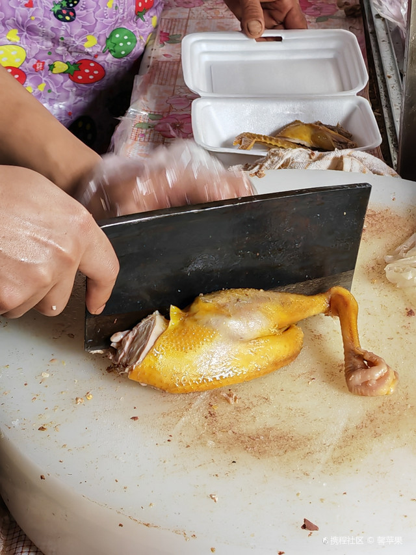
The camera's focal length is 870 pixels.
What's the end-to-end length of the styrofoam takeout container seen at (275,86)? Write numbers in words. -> twenty-one centimetres
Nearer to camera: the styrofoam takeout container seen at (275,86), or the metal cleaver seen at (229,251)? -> the metal cleaver
